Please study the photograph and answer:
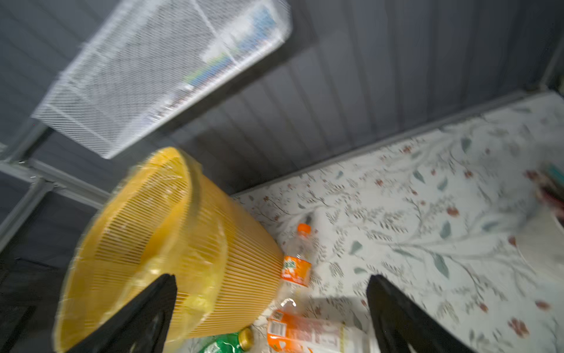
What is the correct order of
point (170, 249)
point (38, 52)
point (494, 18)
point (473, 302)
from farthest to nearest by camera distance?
1. point (38, 52)
2. point (494, 18)
3. point (473, 302)
4. point (170, 249)

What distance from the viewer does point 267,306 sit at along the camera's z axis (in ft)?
1.41

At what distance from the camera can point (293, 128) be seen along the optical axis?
48.0 cm

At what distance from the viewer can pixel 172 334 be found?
267mm

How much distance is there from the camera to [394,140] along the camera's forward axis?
46.4cm

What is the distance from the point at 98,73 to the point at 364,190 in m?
0.55

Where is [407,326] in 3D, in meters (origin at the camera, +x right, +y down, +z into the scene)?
(0.047, 0.050, 0.069)

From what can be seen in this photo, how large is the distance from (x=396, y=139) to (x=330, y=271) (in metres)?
0.32

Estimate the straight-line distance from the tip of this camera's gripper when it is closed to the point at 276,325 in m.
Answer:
0.32

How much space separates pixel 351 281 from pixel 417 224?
15.5cm

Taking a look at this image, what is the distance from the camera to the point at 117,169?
23.94 inches

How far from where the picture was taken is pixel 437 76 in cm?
37.8

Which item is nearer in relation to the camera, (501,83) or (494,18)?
(494,18)

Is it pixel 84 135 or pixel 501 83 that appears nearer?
pixel 84 135

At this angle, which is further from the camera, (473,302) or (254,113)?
(254,113)

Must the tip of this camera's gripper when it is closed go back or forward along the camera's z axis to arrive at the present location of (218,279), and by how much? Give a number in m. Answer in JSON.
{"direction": "forward", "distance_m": 0.180}

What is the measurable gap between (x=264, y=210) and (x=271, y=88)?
0.31m

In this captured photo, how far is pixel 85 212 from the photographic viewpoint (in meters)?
0.67

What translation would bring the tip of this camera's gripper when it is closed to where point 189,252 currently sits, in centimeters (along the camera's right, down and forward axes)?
(-9.6, 3.7, 13.7)

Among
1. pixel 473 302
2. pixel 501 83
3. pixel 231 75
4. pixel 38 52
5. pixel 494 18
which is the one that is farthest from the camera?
pixel 501 83

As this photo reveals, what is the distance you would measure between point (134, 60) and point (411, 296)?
57.0cm

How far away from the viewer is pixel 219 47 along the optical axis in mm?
265

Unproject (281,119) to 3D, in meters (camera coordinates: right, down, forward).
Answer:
(0.023, -0.114, 0.460)

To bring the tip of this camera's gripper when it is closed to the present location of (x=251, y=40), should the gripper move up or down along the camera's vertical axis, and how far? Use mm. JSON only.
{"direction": "up", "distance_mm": 195}

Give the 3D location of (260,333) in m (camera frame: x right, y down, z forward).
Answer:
(-0.022, 0.312, 0.409)

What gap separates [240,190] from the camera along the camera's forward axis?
27.41 inches

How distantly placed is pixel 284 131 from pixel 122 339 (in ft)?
1.49
